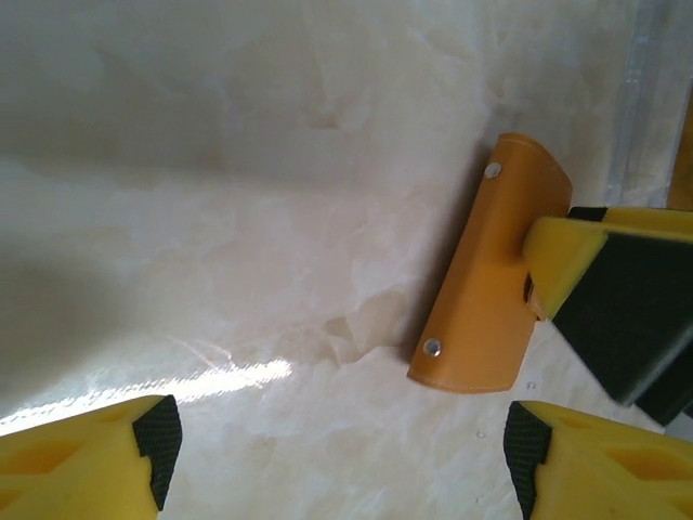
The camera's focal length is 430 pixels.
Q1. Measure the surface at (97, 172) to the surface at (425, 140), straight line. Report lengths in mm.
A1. Approximately 107mm

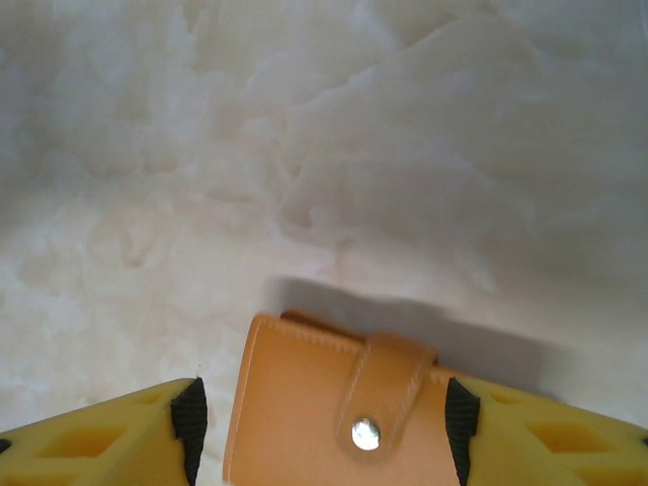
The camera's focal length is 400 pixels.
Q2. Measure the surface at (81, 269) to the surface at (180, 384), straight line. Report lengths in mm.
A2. Approximately 146mm

